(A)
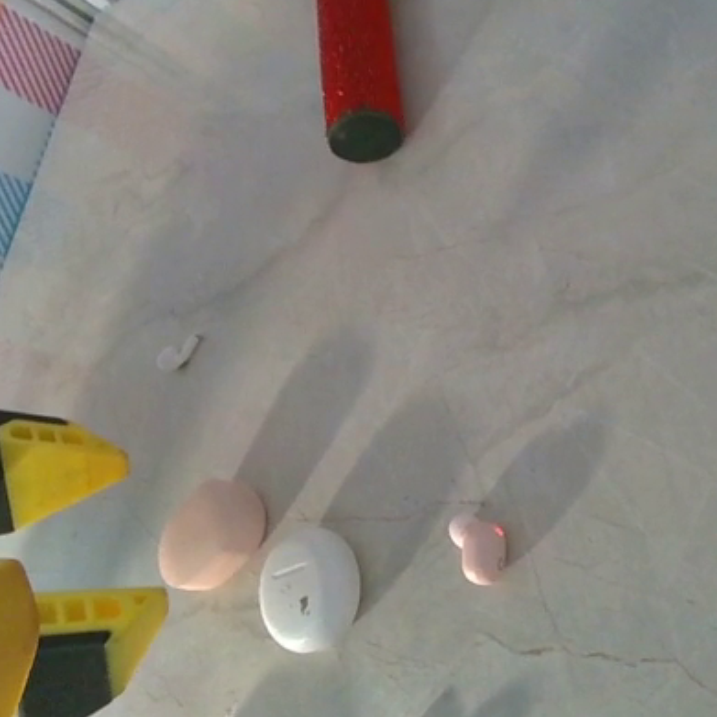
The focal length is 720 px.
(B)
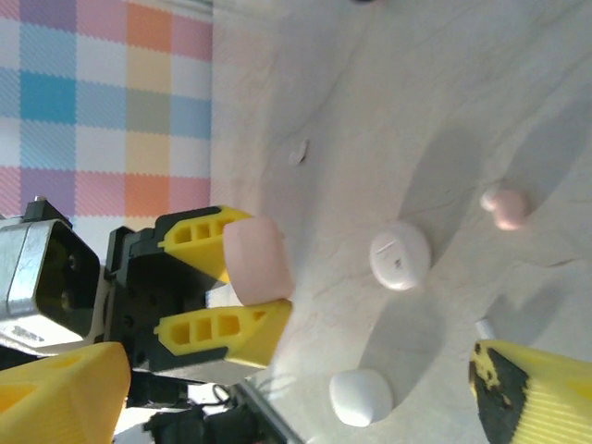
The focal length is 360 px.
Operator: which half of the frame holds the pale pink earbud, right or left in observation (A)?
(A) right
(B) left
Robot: A
